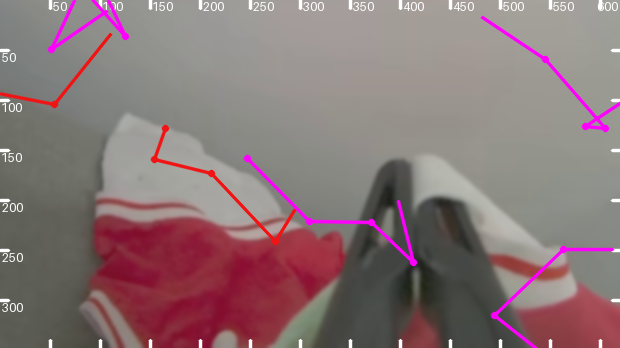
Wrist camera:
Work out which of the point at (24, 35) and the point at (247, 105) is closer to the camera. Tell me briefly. Closer: the point at (24, 35)
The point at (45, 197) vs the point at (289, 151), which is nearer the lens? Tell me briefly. The point at (45, 197) is nearer the lens.
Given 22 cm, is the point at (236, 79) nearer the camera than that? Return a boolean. false
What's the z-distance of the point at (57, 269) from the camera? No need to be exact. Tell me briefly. 29 cm.
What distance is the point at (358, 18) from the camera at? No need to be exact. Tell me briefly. It's 44 cm away.
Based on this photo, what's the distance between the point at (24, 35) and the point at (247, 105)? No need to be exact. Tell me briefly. Around 18 cm, point to point.
